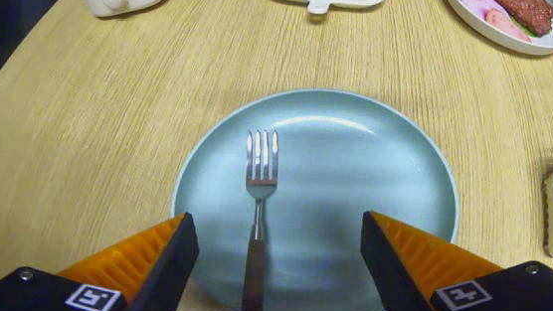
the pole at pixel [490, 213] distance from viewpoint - Not found.
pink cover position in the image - Not in this picture.
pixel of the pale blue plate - [375, 167]
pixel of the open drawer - No open drawer in view.
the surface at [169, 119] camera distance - 11 in.
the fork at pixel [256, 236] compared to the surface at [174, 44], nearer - The fork at pixel [256, 236].
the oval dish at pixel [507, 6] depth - 12 in.
